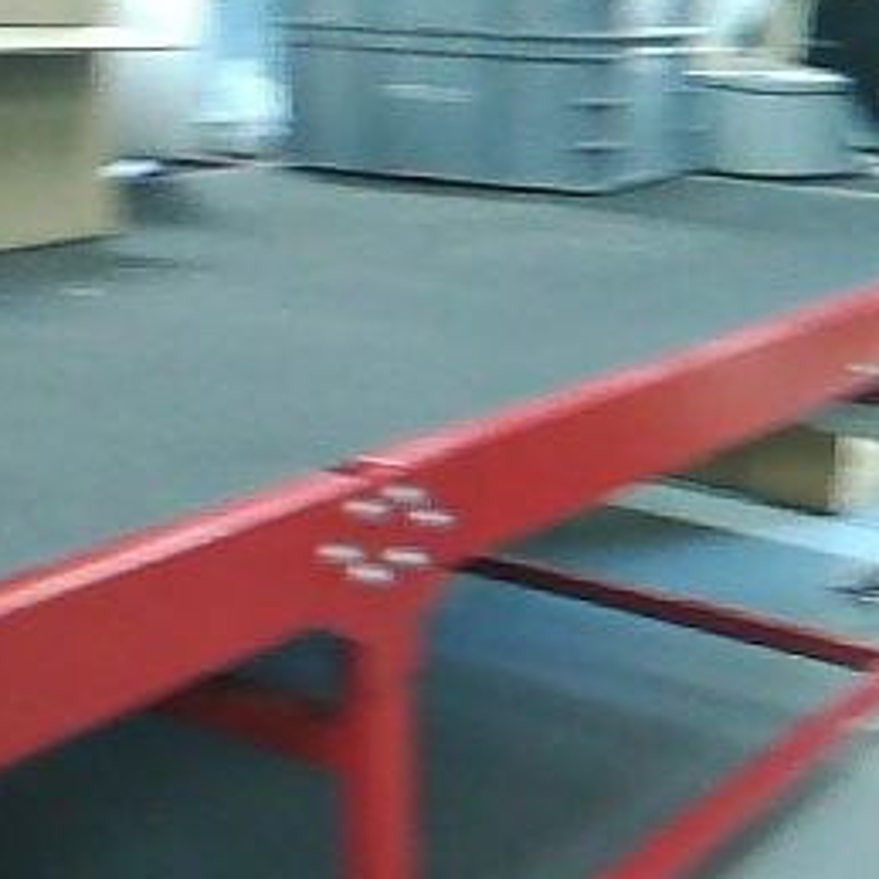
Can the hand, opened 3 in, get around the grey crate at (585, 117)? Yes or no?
no
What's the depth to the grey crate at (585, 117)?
approx. 215.2 cm
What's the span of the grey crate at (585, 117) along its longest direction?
approx. 53.4 cm
